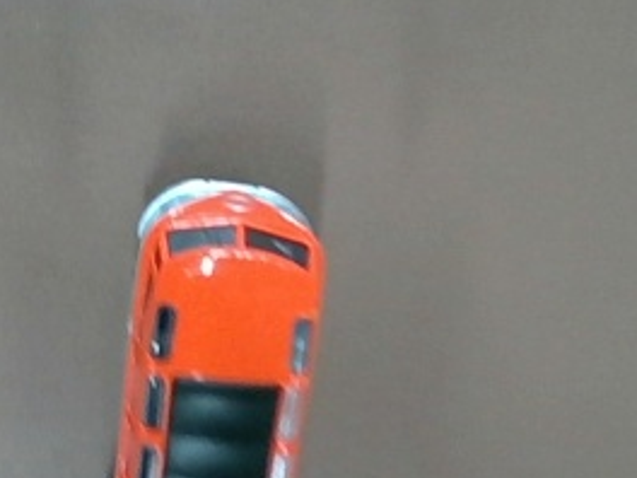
How far into the scene is the point at (519, 80), counting from the camera? 28.6 centimetres
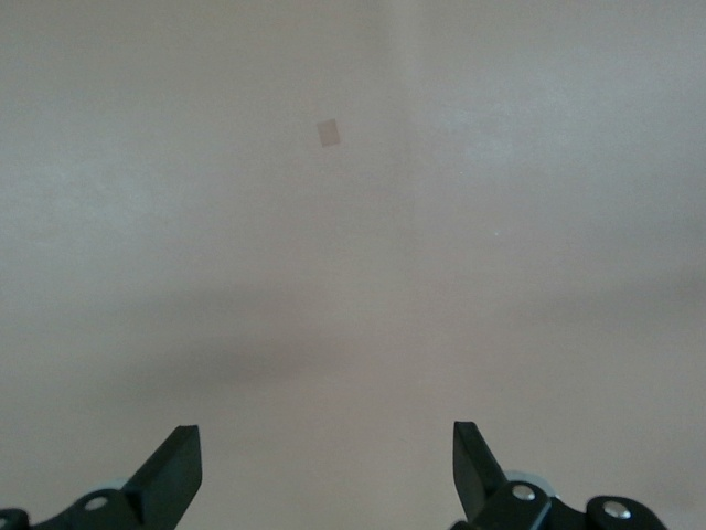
How far into the scene is the point at (459, 486), counting from the camera? 14.0 centimetres
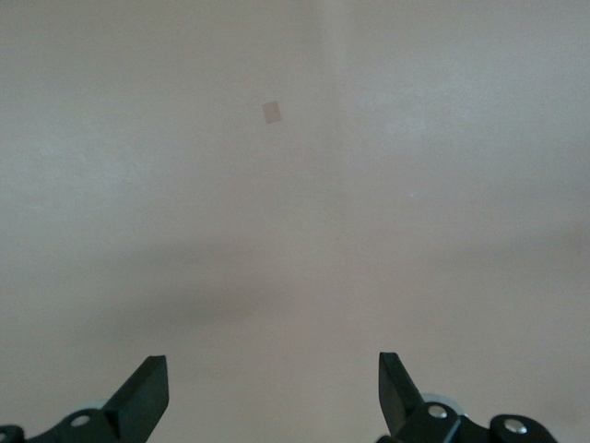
How far into the scene is the point at (22, 324), counting from the camera? 57.5 centimetres
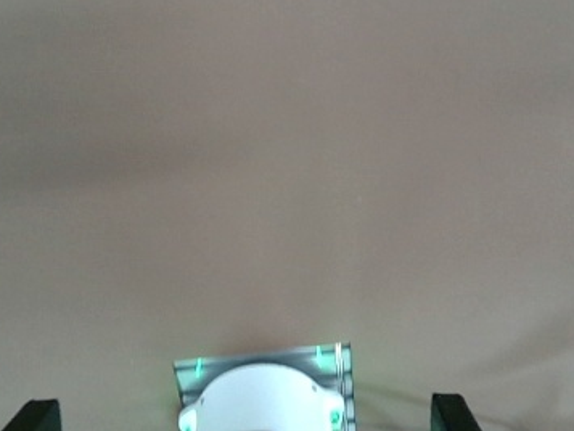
How far into the scene is the point at (430, 259), counting from the camera? 64.6 centimetres
